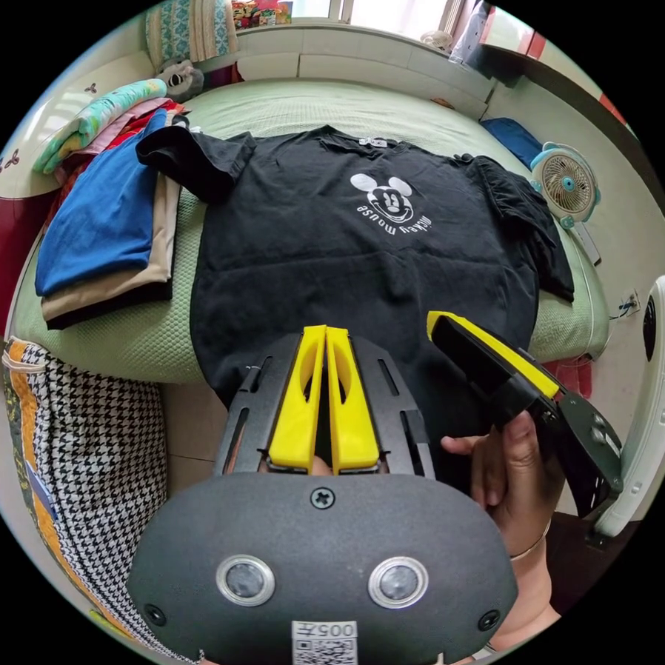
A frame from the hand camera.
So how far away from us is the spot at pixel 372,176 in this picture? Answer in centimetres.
~27.7 centimeters.
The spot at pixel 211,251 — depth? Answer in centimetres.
~21.2 centimeters.
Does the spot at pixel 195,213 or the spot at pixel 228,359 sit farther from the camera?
The spot at pixel 195,213.
